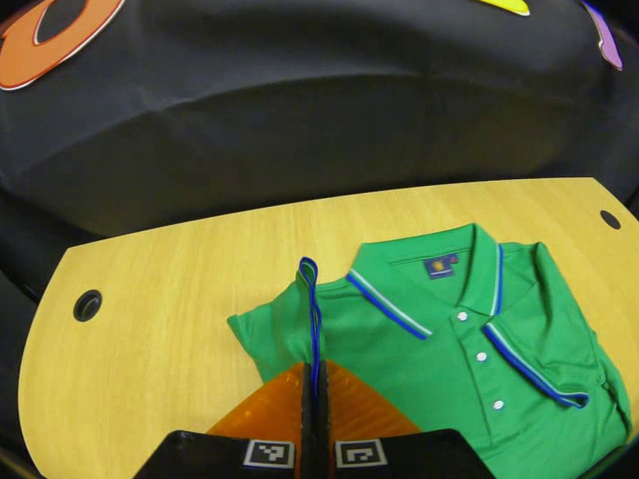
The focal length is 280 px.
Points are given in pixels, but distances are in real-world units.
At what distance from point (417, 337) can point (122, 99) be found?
0.42 metres

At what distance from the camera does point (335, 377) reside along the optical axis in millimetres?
117

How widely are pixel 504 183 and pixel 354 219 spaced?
0.888 ft

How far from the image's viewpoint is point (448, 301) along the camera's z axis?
232mm

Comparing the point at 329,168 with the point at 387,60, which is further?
the point at 329,168

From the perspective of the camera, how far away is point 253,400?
94mm

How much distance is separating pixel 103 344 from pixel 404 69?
1.594 ft

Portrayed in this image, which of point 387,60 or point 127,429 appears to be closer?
point 127,429

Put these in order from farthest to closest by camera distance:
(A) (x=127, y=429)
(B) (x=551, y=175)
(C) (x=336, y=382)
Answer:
(B) (x=551, y=175), (A) (x=127, y=429), (C) (x=336, y=382)

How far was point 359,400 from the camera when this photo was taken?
95 millimetres

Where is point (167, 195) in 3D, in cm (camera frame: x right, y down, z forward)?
(-20.4, -7.0, 33.1)

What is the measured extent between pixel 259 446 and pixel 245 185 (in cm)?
33.0

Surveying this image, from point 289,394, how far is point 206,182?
1.010ft

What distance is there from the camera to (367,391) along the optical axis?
0.10 meters

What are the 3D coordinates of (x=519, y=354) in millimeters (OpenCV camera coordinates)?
(172, 108, 173)

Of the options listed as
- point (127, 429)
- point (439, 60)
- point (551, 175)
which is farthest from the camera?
point (551, 175)

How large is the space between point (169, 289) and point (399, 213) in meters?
0.29

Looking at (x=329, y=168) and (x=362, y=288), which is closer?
(x=362, y=288)

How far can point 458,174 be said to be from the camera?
1.209 feet

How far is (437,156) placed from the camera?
13.53 inches

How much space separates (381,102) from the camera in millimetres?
281

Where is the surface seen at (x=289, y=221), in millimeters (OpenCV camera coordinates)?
(-38, -26, 343)

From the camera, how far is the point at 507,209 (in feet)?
1.07
